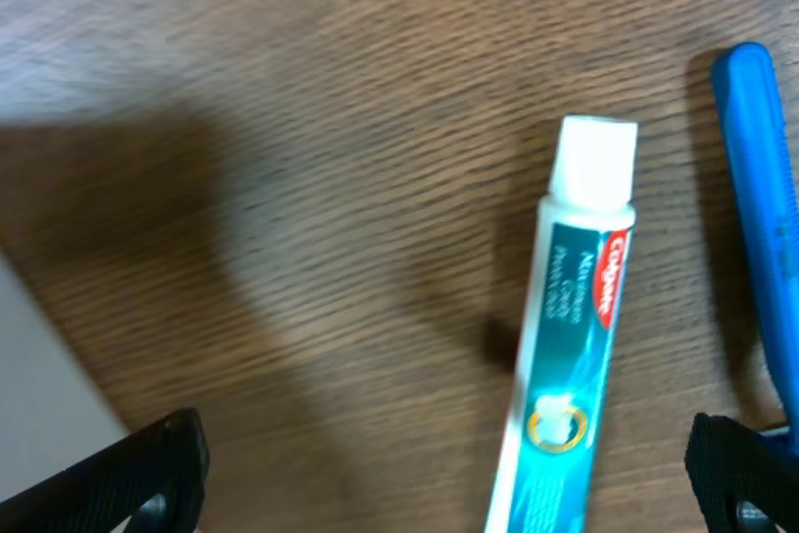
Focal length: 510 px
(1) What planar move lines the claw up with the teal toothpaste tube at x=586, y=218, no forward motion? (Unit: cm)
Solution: right by 2.7 centimetres, up by 3.2 centimetres
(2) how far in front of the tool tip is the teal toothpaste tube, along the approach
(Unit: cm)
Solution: 3.0 centimetres
